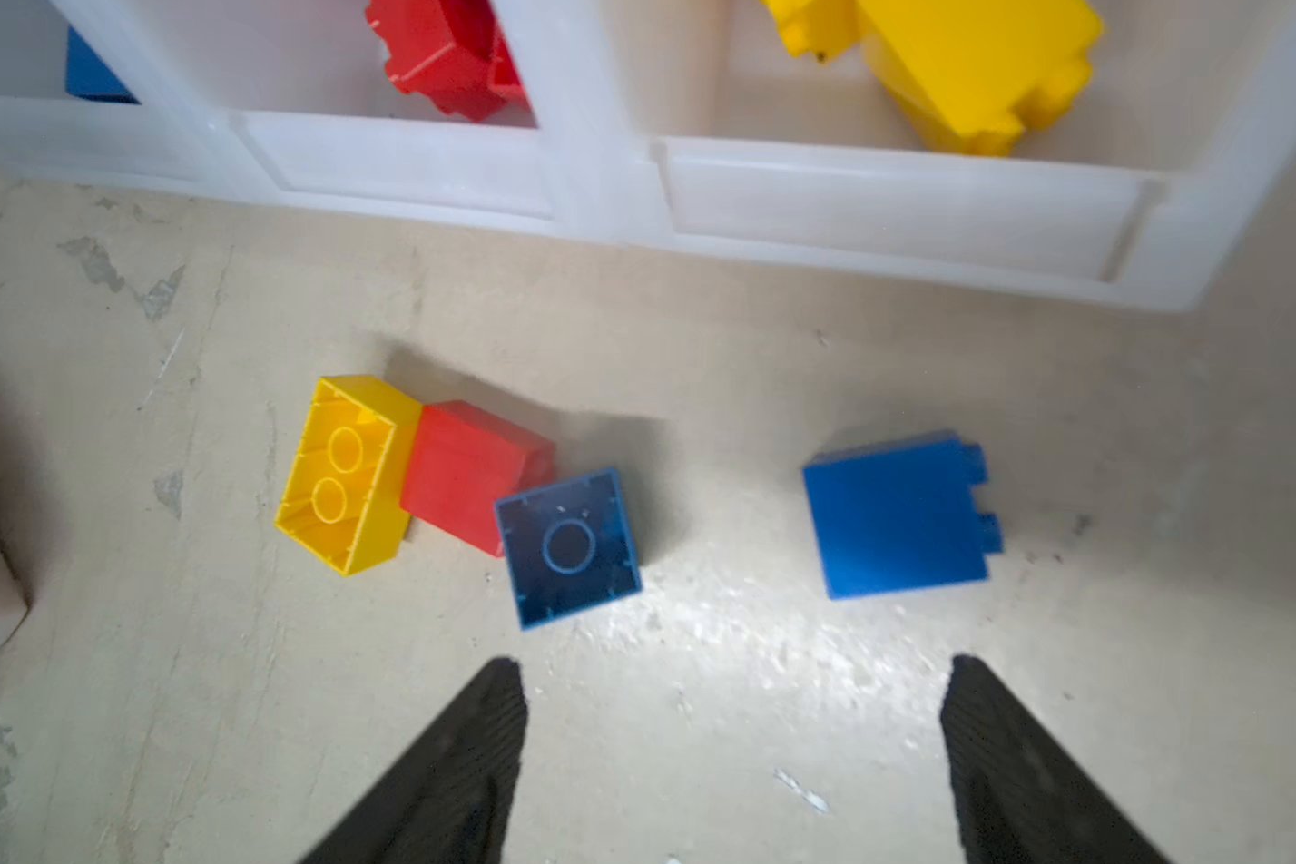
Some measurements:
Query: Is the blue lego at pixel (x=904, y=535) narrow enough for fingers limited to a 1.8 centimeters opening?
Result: No.
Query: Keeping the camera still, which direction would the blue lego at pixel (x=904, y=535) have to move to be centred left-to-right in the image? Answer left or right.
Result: Left.
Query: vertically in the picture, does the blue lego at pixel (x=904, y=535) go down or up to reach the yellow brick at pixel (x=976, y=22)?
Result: Up.
